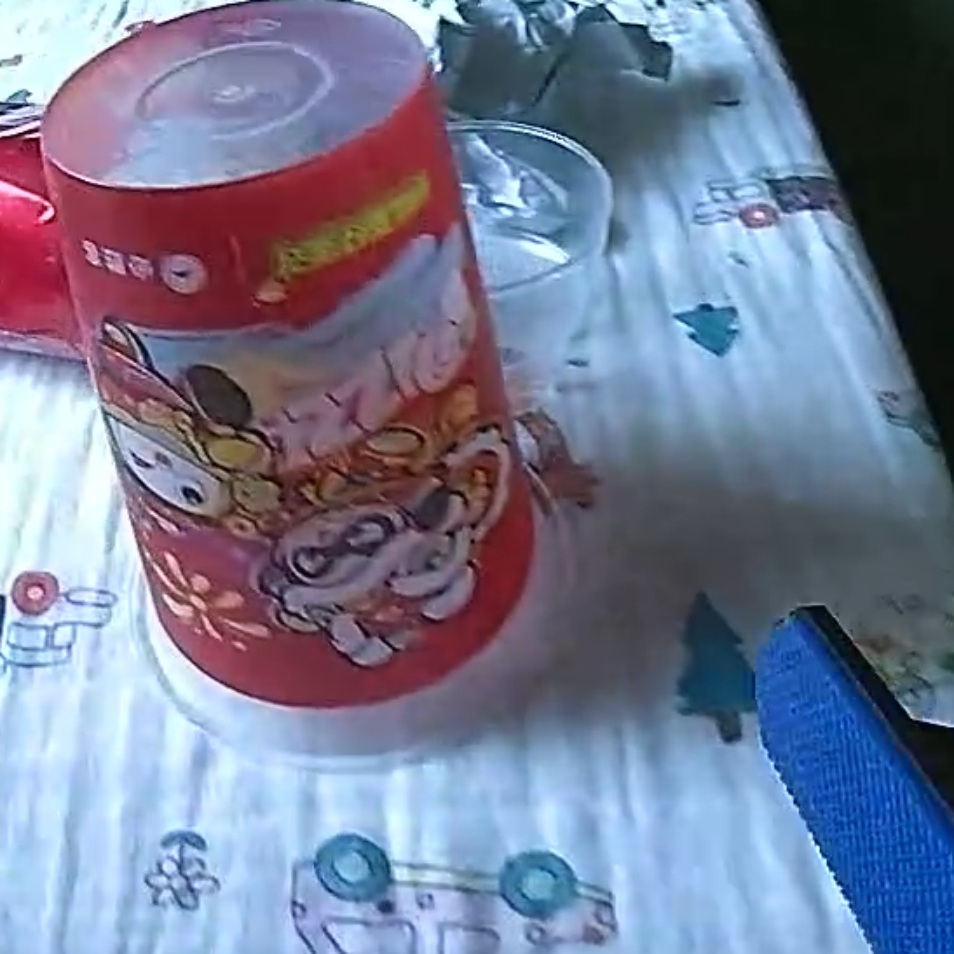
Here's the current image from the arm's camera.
(1) Drag the upturned red paper cup horizontally toward the nearest side edge of the frame. Which of its sides is at the back, left or right?
Solution: Right
(2) Suppose you trimmed away the right half of the picture. Would most of the upturned red paper cup remain?
Solution: Yes
